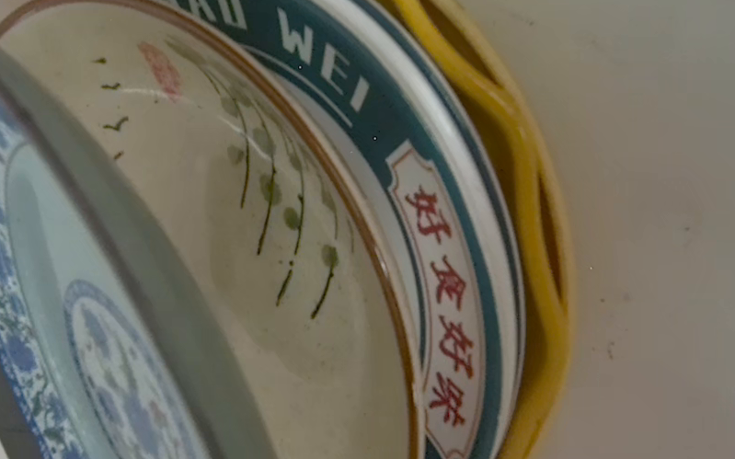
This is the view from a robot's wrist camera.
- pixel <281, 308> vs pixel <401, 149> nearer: Pixel <401, 149>.
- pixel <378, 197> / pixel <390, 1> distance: 4.2 cm.
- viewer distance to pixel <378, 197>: 14.9 cm.
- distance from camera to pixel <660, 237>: 16.8 cm.
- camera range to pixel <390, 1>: 14.8 cm.
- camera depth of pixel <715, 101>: 15.4 cm.
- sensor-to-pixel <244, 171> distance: 16.1 cm.
